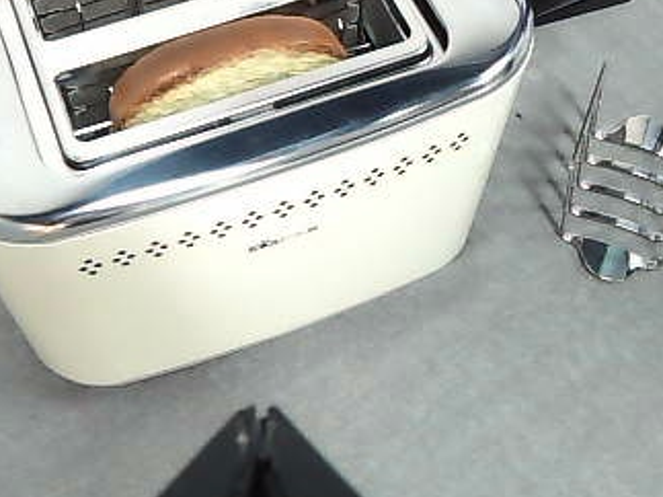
[request] Assuming x increases rightward, does the toaster have a larger x-coordinate than the image's centre pixel?
[reply] No
[request] Splitting the image down the middle, would the right piece hold less or more of the toaster than the left piece?
[reply] Less
